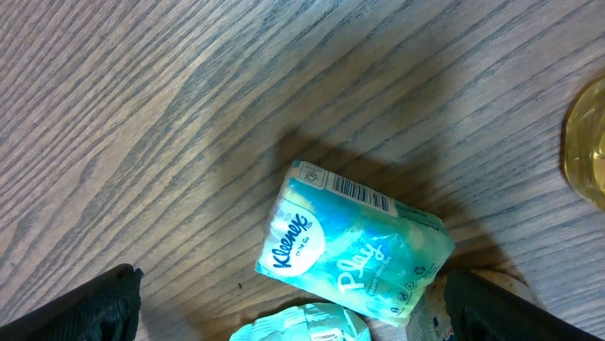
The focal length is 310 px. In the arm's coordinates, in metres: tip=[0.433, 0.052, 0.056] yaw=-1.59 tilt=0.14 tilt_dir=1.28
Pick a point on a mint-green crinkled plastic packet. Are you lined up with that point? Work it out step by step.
Mint-green crinkled plastic packet: pixel (355, 247)
Spot straight below the gripper: (311, 222)
Error right in the picture ≈ 0.019 m
Error up in the picture ≈ -0.010 m
Picture right, in the arm's axes = (cos(yaw), sin(yaw)) = (cos(-1.59), sin(-1.59)) = (-0.019, -1.000)
Picture up, in the arm's axes = (-sin(yaw), cos(yaw)) = (1.000, -0.019)
Move = error right × picture right + error up × picture up = 0.019 × (-0.019, -1.000) + (-0.010) × (1.000, -0.019) = (-0.010, -0.019) m
Goal = tip + move = (0.433, 0.052) + (-0.010, -0.019) = (0.423, 0.033) m
Length of the move = √((-0.010)² + (-0.019)²) = 0.021 m
Lined up (within 0.02 m)? 0.021 ≥ 0.02, so no
